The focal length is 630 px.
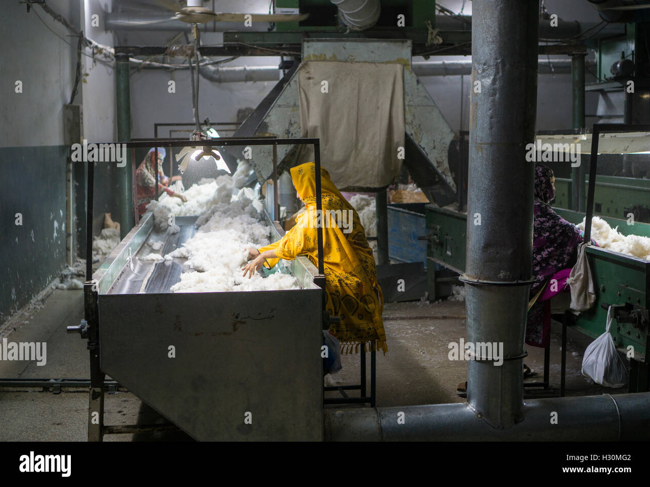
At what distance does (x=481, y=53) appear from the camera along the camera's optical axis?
3.21 m

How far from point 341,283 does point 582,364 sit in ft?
5.13

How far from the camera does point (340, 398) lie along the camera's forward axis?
437 cm

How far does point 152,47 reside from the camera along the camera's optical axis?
7208mm

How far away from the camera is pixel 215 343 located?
310 centimetres

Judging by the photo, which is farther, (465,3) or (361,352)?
(465,3)

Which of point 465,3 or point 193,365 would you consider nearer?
point 193,365

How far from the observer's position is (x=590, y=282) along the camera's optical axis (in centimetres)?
414

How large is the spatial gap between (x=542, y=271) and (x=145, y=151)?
22.1 ft

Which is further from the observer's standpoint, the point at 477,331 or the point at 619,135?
the point at 619,135

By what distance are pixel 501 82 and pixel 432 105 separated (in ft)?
12.9

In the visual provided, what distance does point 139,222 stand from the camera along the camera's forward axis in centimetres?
593

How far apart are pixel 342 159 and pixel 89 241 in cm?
416

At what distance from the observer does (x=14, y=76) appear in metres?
6.44

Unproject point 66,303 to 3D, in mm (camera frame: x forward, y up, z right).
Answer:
(7255, -687, -2962)

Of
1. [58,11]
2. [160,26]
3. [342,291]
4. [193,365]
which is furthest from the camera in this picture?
[160,26]

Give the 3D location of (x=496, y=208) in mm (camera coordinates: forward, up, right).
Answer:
(3263, 180, 883)

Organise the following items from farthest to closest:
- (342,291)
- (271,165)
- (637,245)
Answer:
(271,165)
(637,245)
(342,291)

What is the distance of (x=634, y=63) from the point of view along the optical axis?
8288 millimetres

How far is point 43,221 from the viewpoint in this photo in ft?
24.5

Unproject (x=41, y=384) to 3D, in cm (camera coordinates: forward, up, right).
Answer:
(468, -104, -210)

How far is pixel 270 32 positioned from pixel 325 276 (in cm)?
438

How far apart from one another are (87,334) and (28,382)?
2.05 metres
